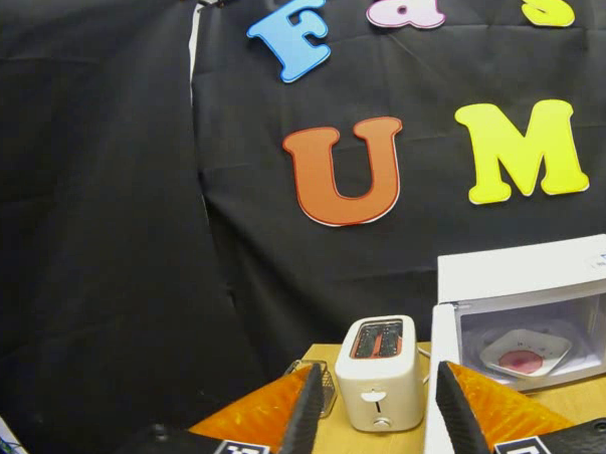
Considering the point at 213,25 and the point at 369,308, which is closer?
the point at 369,308

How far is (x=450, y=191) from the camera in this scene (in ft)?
2.303

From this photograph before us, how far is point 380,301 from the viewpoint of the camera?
763 mm

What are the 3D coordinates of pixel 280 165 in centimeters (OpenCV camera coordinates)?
(-6.2, -18.0, 82.4)

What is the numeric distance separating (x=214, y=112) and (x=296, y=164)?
0.318 meters

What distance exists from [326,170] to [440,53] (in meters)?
0.472

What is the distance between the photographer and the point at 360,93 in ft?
2.478

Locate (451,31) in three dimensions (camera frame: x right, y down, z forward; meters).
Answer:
(0.357, -0.614, 0.651)

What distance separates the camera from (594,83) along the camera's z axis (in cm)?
51.8

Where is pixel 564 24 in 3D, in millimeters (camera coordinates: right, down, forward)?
(692, -703, 514)

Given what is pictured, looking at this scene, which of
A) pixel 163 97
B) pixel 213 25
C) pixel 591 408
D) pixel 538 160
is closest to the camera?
pixel 591 408

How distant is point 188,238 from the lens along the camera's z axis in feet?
2.586

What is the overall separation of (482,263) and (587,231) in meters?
0.394

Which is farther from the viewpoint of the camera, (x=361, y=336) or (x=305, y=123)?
(x=305, y=123)

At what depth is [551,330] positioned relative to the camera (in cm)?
46.1

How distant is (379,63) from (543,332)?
32.58 inches

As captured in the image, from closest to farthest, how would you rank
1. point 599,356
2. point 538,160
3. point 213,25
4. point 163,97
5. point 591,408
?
point 591,408, point 599,356, point 538,160, point 163,97, point 213,25

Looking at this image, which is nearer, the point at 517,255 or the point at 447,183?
the point at 517,255

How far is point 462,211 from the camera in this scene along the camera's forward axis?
694 millimetres

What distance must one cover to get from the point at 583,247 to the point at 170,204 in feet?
3.021

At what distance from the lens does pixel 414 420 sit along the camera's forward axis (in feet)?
1.284

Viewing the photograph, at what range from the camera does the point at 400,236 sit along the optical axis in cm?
74.3

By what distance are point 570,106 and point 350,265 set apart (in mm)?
767
